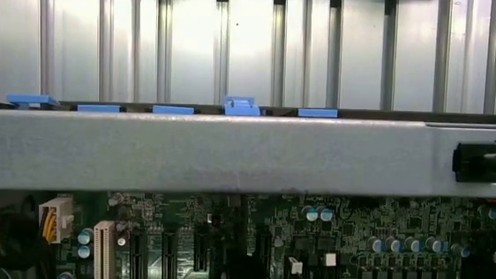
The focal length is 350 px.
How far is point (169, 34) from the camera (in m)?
0.238
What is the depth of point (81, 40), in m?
0.234
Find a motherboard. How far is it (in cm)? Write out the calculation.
Location: (386, 254)
Edges: (56, 262), (460, 267)
Apparent size = √((460 − 56)² + (267 − 262)²) = 404 px
Real size ≈ 27.3 cm
Distance = focal length × real size ÷ apparent size = 350 × 27.3 ÷ 404 = 23.7 cm
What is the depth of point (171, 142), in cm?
7.3
